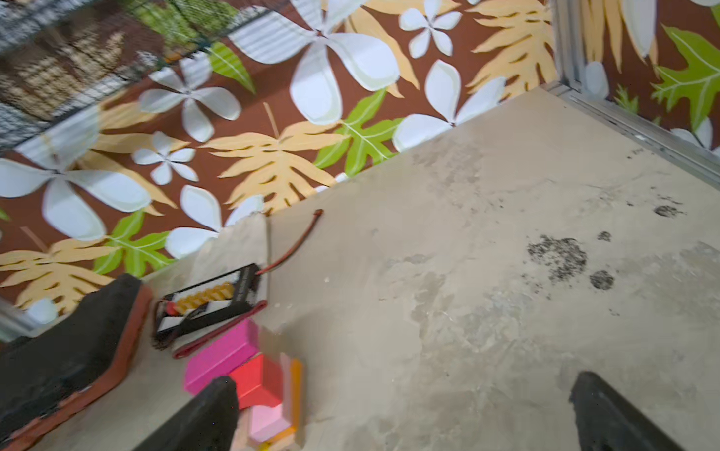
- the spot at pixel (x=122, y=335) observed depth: 529 millimeters
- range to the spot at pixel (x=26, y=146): 611 millimeters
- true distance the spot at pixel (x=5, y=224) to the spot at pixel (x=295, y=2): 648 millimeters
